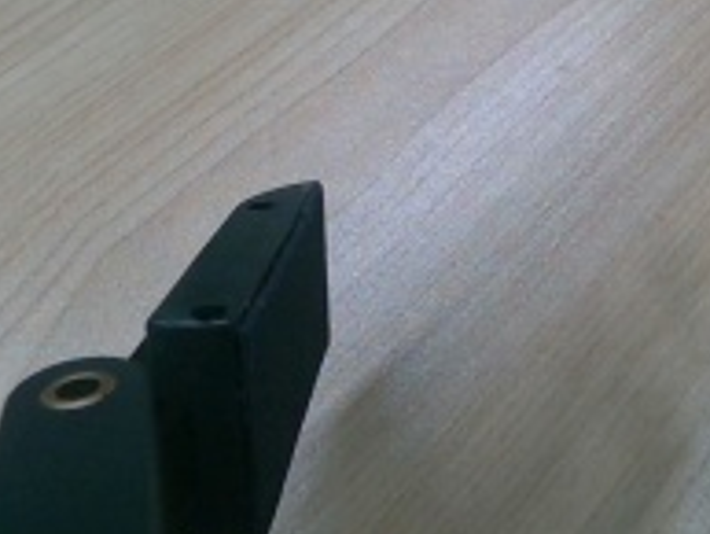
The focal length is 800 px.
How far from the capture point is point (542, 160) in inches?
5.25

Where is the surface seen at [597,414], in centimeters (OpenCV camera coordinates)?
(3.5, 2.1, 11.4)

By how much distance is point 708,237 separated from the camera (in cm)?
12.4

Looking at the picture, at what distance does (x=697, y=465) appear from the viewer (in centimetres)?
10.9

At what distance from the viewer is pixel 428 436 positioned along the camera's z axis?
0.115 metres

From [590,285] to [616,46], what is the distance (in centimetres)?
5.0

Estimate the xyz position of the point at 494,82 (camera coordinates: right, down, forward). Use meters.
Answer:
(0.026, -0.033, 0.141)

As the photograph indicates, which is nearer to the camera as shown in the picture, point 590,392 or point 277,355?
point 277,355

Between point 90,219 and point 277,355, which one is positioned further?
point 90,219

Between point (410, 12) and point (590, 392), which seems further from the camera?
point (410, 12)

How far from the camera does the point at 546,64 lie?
14.2 cm

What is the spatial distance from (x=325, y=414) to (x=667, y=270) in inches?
2.25

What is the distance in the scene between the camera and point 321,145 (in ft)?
0.456

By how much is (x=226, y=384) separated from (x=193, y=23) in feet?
0.331

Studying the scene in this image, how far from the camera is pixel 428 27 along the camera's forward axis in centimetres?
14.9

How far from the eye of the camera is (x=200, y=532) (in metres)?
0.078

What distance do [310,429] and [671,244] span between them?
0.207 feet

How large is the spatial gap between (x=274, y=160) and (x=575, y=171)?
5.2 centimetres

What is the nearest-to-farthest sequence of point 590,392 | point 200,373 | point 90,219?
point 200,373, point 590,392, point 90,219

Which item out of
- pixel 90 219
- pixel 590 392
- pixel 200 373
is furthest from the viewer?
pixel 90 219

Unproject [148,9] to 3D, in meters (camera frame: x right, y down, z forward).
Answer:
(-0.039, -0.050, 0.157)

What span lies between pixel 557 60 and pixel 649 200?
0.033 meters

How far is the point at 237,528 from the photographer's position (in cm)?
7.7
